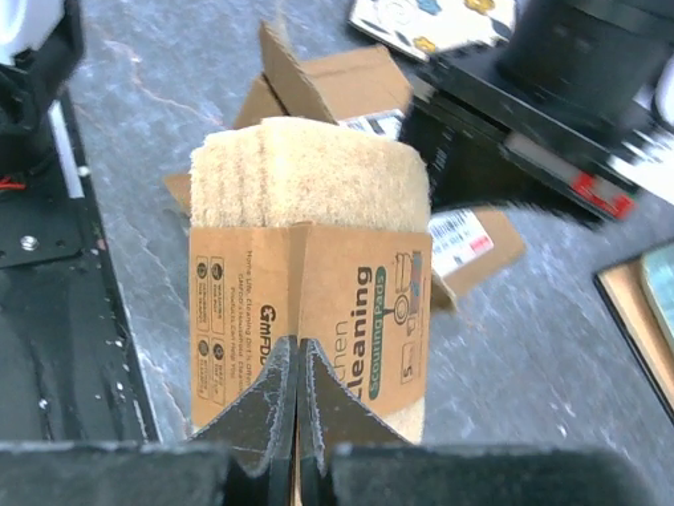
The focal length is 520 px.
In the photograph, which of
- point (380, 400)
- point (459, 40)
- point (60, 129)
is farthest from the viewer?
point (459, 40)

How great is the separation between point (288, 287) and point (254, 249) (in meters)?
0.019

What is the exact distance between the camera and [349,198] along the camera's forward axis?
17.9 centimetres

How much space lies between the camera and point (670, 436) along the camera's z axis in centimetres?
54.4

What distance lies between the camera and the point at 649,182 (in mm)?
186

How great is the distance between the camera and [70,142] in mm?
424

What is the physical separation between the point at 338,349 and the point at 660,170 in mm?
130

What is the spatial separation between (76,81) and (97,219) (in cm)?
13.8

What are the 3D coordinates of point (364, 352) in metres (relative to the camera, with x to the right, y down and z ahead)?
(0.009, 0.034, 0.175)

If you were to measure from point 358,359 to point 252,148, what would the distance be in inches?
3.05

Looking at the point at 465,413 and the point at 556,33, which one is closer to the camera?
the point at 556,33

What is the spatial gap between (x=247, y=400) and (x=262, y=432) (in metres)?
0.016

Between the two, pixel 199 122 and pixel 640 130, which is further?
pixel 199 122

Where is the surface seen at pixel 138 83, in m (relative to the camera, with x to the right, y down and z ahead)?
(-0.183, -0.157, 0.473)

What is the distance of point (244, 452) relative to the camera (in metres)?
0.071

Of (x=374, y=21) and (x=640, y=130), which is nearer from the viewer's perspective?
(x=640, y=130)

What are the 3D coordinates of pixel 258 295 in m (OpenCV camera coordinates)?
(-0.025, 0.013, 0.160)

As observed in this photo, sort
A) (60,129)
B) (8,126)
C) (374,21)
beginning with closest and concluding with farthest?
1. (8,126)
2. (60,129)
3. (374,21)

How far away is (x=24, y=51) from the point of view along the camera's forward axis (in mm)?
273

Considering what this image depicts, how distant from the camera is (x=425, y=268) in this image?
0.210 m

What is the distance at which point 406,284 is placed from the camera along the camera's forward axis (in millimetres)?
198

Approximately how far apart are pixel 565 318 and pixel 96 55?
53.2 centimetres

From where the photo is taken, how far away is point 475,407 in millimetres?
468
